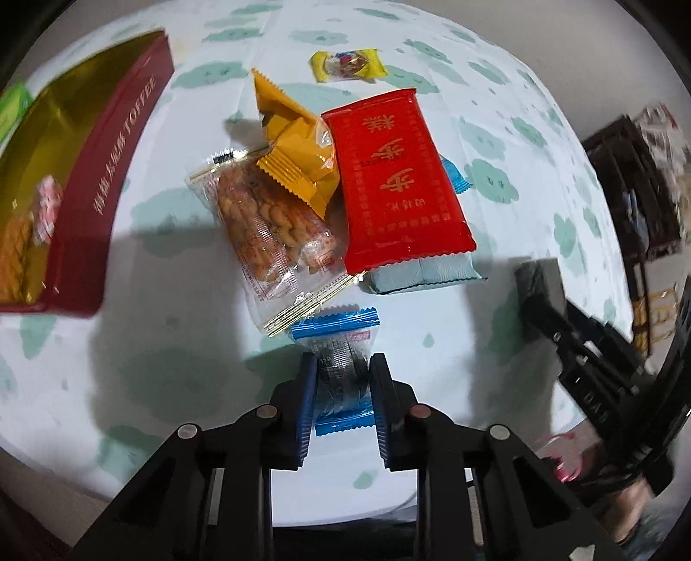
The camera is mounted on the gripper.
Of the point at (189, 182) and the point at (261, 416), the one with the larger depth is the point at (189, 182).
In this image, the depth of the point at (121, 243) is roughly 11.6 cm.
The distance between the camera and the point at (375, 485) comes out to 12.8 cm.
When the point at (376, 222) and the point at (493, 366) are compared by distance to the camera, the closer is the point at (376, 222).
The distance from the point at (493, 366) to the point at (375, 485) is 11.0 cm.
